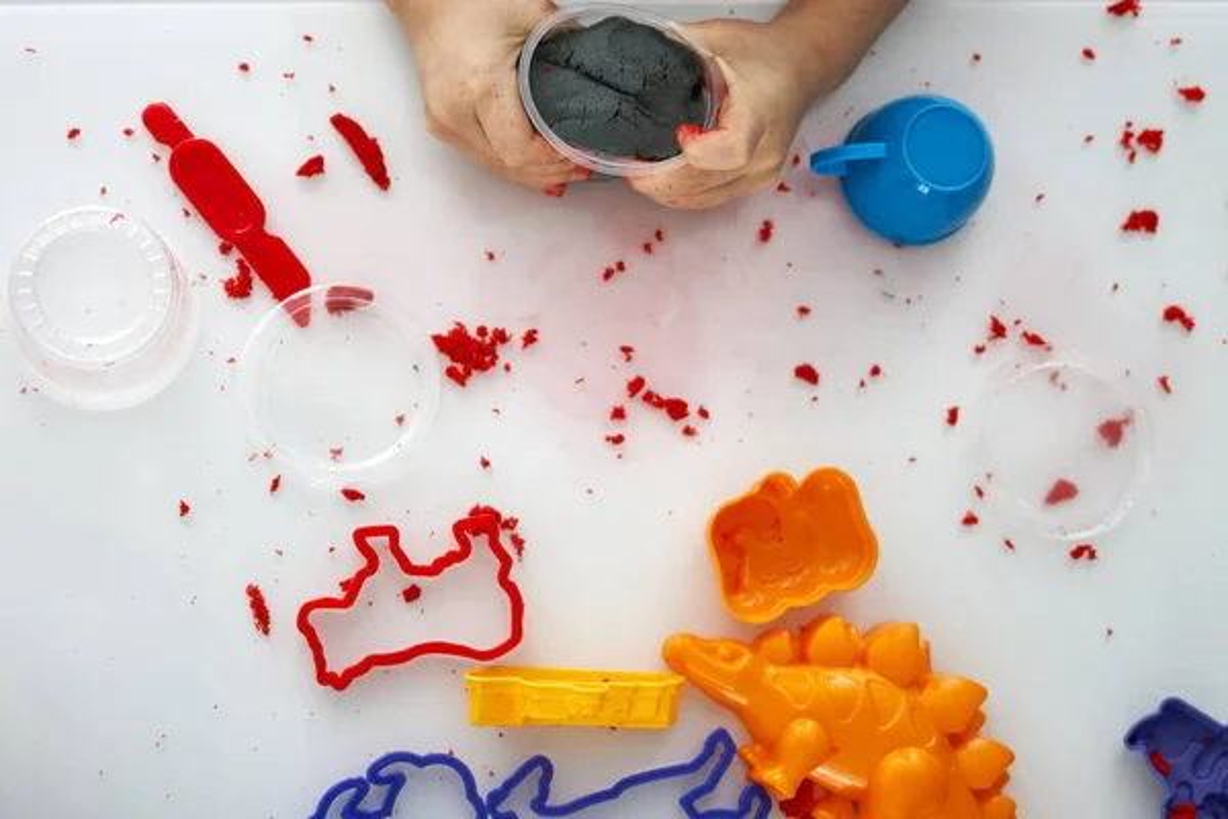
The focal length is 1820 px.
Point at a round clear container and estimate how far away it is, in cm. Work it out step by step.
Position in the image: (338, 385)
Edges: (289, 297), (391, 478)
Apparent span = √((391 - 289)² + (478 - 297)²) = 208 px
Actual span ≈ 8.2 cm
Distance from the camera = focal length × actual span / apparent span = 1820 × 8.2 / 208 = 71.7 cm
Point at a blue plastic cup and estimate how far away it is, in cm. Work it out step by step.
Position in the image: (913, 168)
Edges: (815, 173), (991, 158)
Apparent span = √((991 - 815)² + (173 - 158)²) = 177 px
Actual span ≈ 6.8 cm
Distance from the camera = focal length × actual span / apparent span = 1820 × 6.8 / 177 = 69.9 cm
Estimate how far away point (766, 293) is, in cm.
73.2
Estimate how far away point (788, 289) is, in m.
0.73
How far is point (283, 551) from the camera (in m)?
0.72
